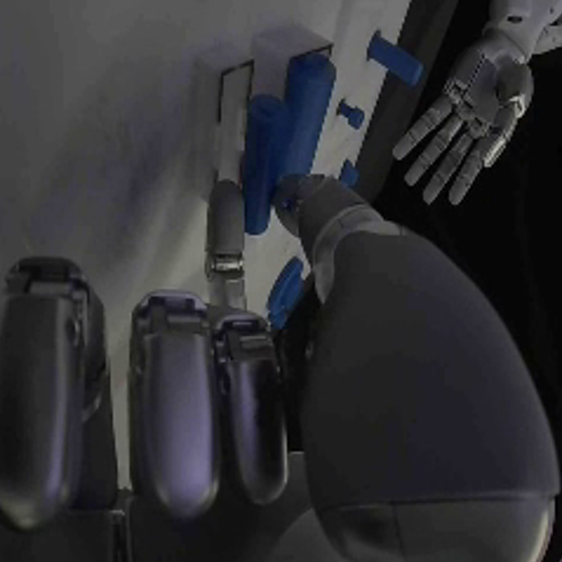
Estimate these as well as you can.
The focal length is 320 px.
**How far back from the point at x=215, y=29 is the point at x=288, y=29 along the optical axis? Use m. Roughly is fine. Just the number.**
0.03

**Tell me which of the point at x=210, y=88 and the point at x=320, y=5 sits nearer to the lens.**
point at x=210, y=88

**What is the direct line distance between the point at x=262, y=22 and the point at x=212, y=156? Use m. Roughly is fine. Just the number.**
0.05

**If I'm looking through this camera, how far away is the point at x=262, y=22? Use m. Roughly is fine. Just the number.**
0.12

